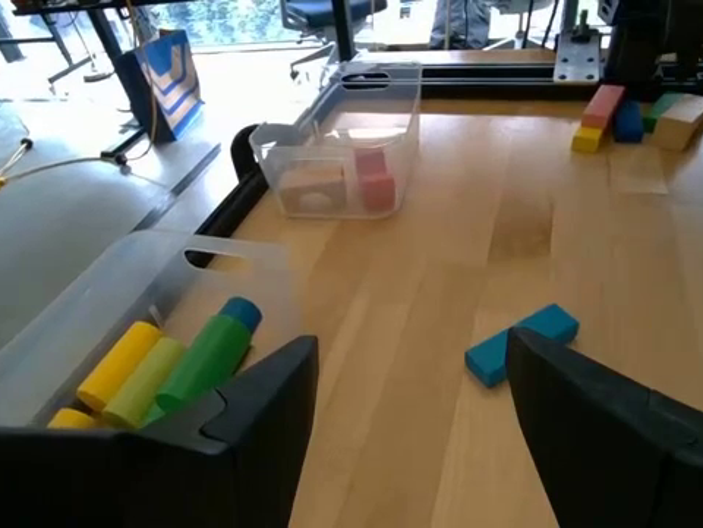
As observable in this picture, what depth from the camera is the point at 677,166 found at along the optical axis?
44.5 cm

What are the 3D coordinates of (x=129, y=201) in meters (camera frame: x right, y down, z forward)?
(-1.049, -0.294, 2.232)

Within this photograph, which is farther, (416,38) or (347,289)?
(416,38)

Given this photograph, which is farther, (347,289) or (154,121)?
(154,121)

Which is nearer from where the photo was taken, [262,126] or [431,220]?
[431,220]

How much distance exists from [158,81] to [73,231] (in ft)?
3.262

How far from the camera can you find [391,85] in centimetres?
57.0

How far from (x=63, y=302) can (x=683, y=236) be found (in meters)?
0.461

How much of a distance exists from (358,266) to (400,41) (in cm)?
273.2

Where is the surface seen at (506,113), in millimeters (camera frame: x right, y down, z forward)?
(185, -180, 568)

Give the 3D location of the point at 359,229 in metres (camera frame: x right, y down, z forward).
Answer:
(0.007, -0.032, 0.442)

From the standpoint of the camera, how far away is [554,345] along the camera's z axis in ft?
0.305

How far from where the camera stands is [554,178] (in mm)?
459

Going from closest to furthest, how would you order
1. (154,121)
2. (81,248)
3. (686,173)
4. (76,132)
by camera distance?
(686,173), (81,248), (154,121), (76,132)

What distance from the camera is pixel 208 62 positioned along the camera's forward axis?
3473 mm

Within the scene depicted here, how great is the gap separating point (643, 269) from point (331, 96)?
1.369 feet

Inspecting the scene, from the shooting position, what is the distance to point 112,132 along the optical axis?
9.324 feet

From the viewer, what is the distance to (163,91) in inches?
102.75

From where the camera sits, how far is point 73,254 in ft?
6.467

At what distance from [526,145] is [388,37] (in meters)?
2.649

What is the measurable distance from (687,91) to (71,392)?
26.16 inches

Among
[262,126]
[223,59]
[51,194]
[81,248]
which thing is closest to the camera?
[262,126]

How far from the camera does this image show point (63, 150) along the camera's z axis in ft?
9.032
